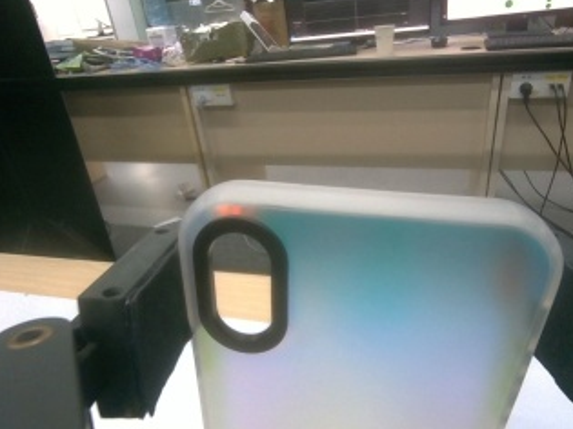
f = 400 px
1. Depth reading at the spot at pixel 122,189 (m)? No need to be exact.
2.5
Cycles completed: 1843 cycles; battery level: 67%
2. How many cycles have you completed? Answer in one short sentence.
I have completed 1843 cycles.
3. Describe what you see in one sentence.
A translucent, iridescent phone case with an oval camera opening stands upright beside black gripper parts, with a cluttered desk and cables in the background.
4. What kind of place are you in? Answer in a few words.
An office or lab workspace
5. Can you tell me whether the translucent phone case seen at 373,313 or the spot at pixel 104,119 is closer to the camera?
translucent phone case seen at 373,313
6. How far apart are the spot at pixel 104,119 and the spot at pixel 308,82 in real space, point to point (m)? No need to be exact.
1.0
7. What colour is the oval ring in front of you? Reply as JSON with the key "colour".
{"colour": "black"}
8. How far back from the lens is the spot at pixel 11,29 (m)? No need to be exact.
1.2
